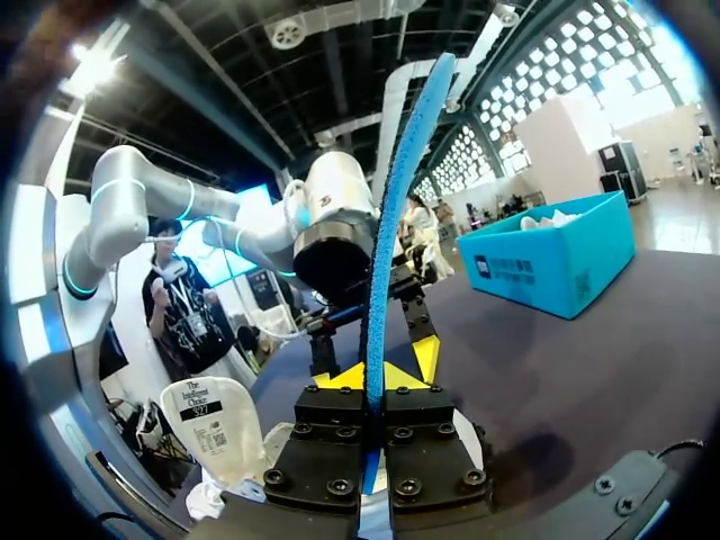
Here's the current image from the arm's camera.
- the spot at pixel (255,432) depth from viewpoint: 131 millimeters.
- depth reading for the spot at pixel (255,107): 3804 millimeters.
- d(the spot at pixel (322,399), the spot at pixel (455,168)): 8562 millimeters.
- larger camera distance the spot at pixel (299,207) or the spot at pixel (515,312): The spot at pixel (515,312).
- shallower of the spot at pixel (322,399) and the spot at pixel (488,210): The spot at pixel (322,399).
